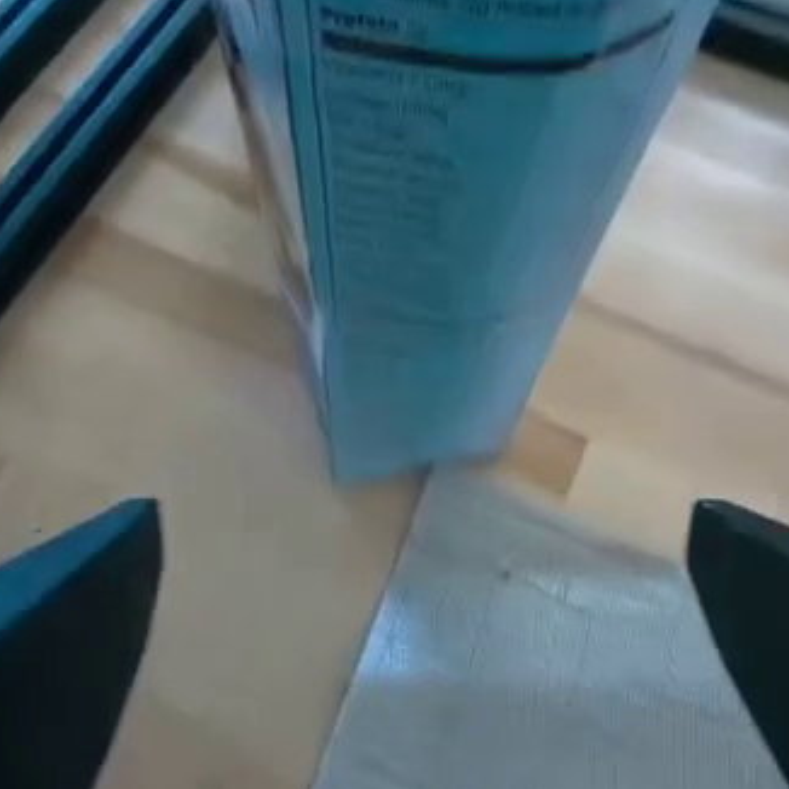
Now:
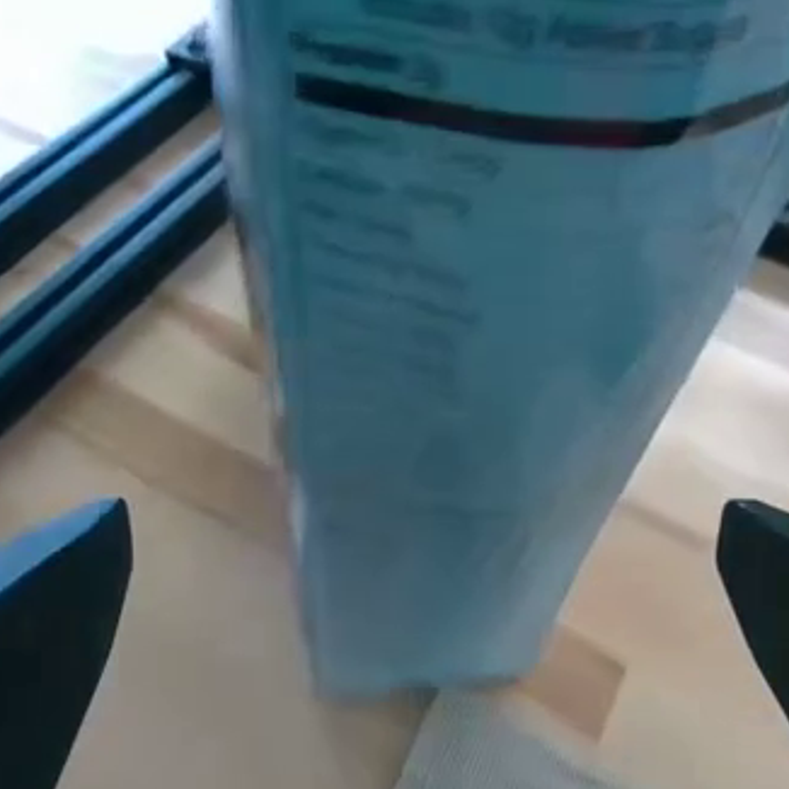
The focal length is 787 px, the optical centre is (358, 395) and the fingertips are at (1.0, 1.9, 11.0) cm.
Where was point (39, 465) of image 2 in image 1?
[65, 311]
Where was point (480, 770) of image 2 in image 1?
[473, 527]
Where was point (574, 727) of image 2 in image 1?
[545, 488]
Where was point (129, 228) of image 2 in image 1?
[109, 76]
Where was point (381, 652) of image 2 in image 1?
[389, 445]
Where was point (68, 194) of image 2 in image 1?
[41, 43]
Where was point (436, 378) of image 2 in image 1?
[428, 232]
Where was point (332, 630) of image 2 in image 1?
[349, 432]
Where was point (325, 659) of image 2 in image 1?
[342, 453]
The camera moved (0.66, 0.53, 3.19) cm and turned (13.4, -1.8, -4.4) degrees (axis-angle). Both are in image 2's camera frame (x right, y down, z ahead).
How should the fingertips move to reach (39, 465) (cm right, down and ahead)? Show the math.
Same point in image 1: (65, 311)
Lens distortion: small
Corrected for the turn = (65, 311) rotated by (-13.4, 1.8, 4.4) degrees = (93, 475)
Shift in x = 93 − 39 = 54 px
Pixels from centre = 93 − 358 = -265 px
Depth = (focal length × move right − pixels from centre × move ahead) ÷ shift = (787 × 0.66 − (-265) × 3.19) ÷ 54 = (519.42 − (-845.35)) ÷ 54 = 1364.77 ÷ 54 = 25.3 cm
Right of the camera = (x − centre x) × depth ÷ focal length = (39 − 358) × 25.3 ÷ 787 = -10.3 cm
Down from the camera = (y − centre y) × depth ÷ focal length = (465 − 395) × 25.3 ÷ 787 = 2.3 cm
From the fingertips = (right, down, depth) − fingertips = (-10.3, 2.3, 25.3) − (1.0, 1.9, 11.0) = (-11.3, 0.4, 14.3) cm
If I closed now, would that point be between the fingertips? no
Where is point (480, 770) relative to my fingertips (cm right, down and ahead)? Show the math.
Same point in image 1: (473, 527)
Lens distortion: small, but there's too little parallax to triangulate reliably
Depth ≈ 20.1 cm
Right of the camera = (x − centre x) × depth ÷ focal length = (480 − 358) × 20.1 ÷ 787 = 3.1 cm
Down from the camera = (y − centre y) × depth ÷ focal length = (770 − 395) × 20.1 ÷ 787 = 9.6 cm
From the fingertips = (right, down, depth) − fingertips = (3.1, 9.6, 20.1) − (1.0, 1.9, 11.0) = (2.1, 7.7, 9.1) cm
If I closed now, would that point be between the fingertips? no
